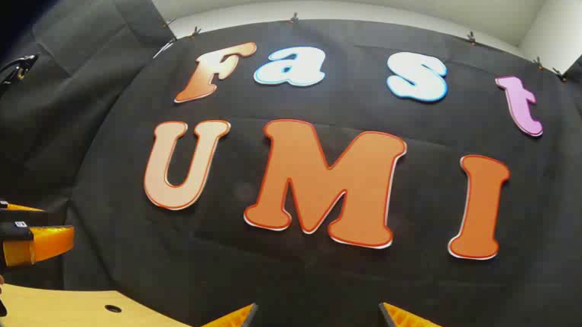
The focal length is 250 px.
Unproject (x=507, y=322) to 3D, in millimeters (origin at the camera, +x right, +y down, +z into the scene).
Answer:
(508, 400, 277)

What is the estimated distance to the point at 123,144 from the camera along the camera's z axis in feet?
2.395

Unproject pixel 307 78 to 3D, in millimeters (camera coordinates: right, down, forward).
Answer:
(42, -289, 688)

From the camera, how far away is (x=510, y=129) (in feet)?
1.536

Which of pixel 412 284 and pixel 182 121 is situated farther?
pixel 182 121

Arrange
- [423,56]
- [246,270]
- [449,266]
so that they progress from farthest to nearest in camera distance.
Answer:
[423,56] → [246,270] → [449,266]

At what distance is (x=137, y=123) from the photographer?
2.518 ft

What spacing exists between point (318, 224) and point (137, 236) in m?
0.524

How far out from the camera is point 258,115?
2.130 feet

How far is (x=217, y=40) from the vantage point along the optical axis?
947 mm

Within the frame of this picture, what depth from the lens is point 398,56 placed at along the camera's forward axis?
2.177 feet

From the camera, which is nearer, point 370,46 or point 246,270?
point 246,270

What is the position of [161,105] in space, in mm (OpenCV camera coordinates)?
(-473, -258, 786)

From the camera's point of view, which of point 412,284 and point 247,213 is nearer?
point 412,284

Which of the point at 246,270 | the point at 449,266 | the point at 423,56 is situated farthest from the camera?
the point at 423,56

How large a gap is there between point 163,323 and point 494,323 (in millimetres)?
859

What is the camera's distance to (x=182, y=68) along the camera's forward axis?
35.02 inches

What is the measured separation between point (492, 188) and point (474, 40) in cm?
74.0

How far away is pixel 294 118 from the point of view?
617 millimetres

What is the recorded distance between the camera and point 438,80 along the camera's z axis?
0.587 meters

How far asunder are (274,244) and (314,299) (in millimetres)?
162

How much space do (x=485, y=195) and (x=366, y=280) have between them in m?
0.348

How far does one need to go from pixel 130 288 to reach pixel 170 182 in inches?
15.44
